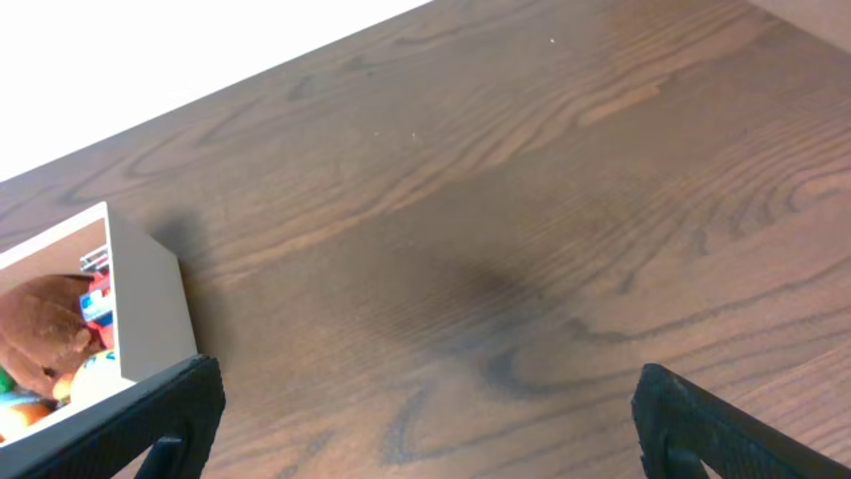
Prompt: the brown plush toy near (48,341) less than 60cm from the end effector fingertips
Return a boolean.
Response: True

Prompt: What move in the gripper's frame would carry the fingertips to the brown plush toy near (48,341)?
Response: Left: 30.9cm; down: 15.3cm; forward: 21.1cm

